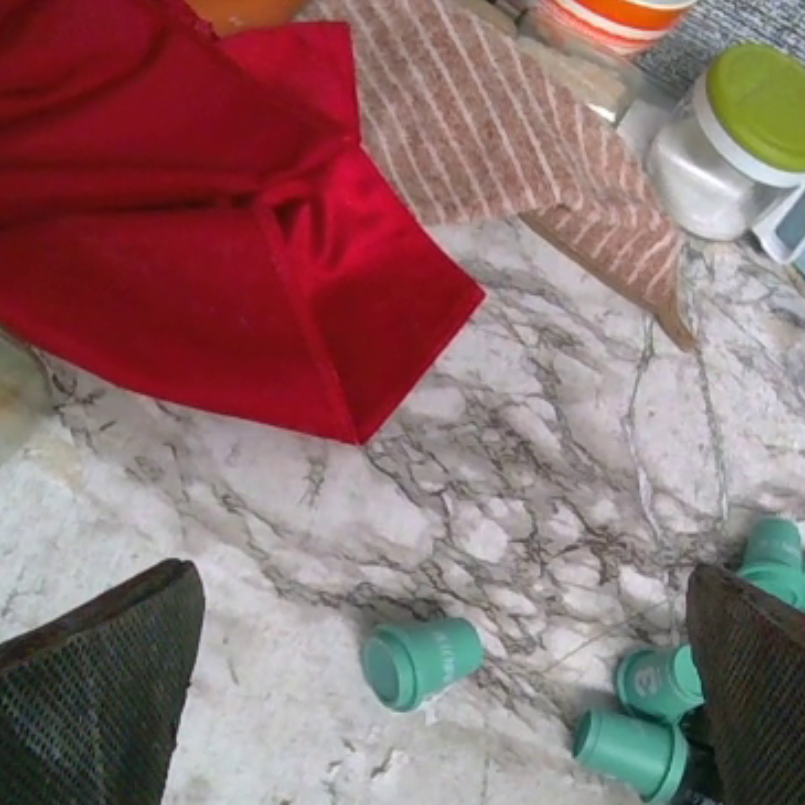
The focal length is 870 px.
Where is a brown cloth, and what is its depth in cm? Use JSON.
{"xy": [473, 129], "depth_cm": 44.3}
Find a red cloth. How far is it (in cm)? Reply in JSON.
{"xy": [12, 129], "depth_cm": 38.6}
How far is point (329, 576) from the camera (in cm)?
37.3
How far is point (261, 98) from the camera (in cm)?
42.0
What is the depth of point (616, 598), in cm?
41.7
